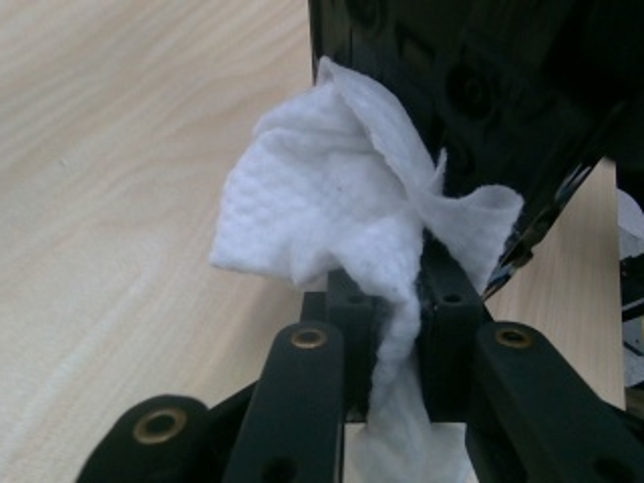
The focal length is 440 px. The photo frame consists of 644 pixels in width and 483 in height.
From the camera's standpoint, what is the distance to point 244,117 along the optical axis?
21.6 centimetres

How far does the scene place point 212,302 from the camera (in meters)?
0.17

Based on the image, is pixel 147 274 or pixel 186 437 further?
pixel 147 274

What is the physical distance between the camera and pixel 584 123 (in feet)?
0.20

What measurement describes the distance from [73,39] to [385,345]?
20.2 centimetres

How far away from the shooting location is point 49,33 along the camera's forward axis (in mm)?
196

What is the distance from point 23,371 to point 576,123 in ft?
0.51

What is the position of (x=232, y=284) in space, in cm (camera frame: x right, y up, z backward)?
(-3.4, -1.7, -17.1)

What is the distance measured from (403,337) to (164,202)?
0.418 feet

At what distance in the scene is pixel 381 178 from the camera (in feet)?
0.30

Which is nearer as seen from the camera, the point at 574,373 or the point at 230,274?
the point at 574,373

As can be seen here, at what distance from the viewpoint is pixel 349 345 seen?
7.9cm

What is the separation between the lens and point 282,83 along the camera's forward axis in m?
0.24

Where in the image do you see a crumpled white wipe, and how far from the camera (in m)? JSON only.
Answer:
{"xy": [341, 202], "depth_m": 0.095}

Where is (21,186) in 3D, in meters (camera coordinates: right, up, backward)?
(-0.106, 0.020, -0.159)

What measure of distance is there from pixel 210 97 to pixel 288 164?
13.6cm

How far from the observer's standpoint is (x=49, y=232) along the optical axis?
6.12 inches

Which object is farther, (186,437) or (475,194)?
(475,194)
